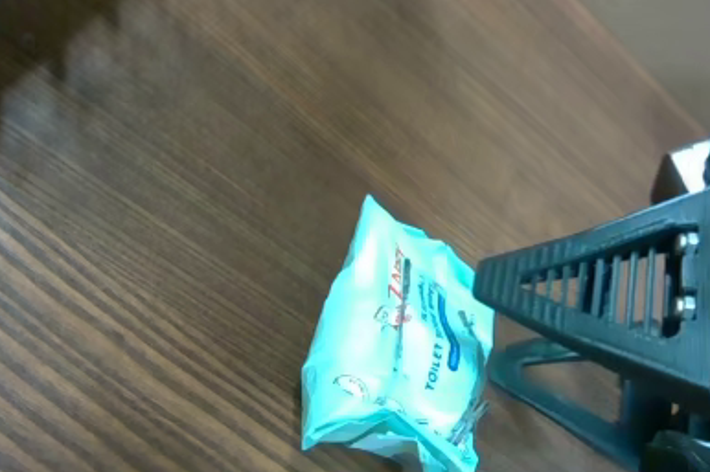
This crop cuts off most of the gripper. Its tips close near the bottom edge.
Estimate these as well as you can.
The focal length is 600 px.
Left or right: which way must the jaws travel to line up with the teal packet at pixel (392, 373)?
I'm going with right.
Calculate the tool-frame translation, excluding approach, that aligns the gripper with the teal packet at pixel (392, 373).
It's 2.2 cm right and 5.7 cm down.
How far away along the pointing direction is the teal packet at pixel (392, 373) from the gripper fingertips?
Looks like 10.0 cm.
